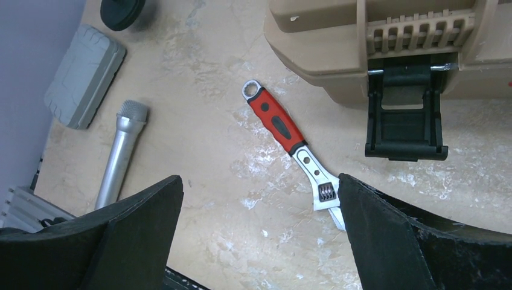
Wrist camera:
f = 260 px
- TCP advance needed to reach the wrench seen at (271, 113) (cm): 20.6
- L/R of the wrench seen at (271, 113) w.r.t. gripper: right
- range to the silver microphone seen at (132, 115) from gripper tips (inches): 15.1
